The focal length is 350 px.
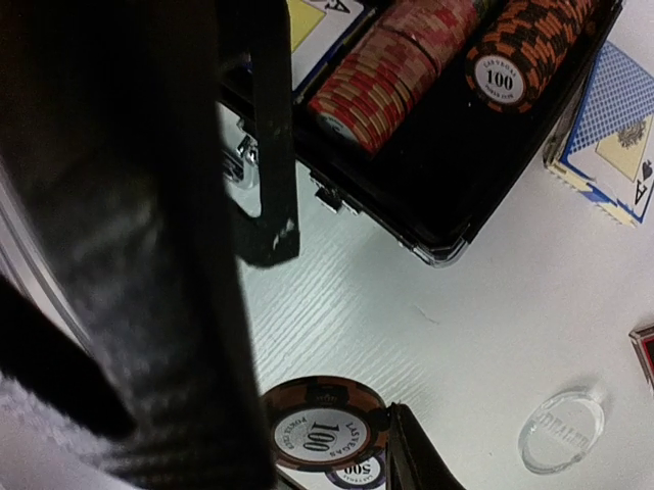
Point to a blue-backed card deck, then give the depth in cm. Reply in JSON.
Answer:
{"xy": [613, 133], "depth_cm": 13.5}

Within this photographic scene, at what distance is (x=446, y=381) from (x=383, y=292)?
0.217 ft

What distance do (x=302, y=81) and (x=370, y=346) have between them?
0.478 ft

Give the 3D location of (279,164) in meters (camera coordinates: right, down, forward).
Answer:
(-0.011, -0.022, 0.093)

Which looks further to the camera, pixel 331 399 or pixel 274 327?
pixel 274 327

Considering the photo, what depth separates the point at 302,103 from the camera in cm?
15.8

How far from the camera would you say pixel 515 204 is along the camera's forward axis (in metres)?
0.170

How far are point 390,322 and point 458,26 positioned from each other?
15.5 cm

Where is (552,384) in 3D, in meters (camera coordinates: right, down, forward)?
(0.144, 0.086, 0.173)

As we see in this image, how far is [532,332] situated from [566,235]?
59 millimetres

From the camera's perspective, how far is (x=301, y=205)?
19.2 centimetres

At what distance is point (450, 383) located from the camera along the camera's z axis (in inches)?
7.30

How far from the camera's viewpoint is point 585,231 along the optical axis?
16.2cm

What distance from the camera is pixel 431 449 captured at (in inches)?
2.55

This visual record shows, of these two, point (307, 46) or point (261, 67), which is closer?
point (261, 67)

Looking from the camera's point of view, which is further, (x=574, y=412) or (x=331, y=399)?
(x=574, y=412)

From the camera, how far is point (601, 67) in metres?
0.132

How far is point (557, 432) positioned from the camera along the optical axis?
0.170m
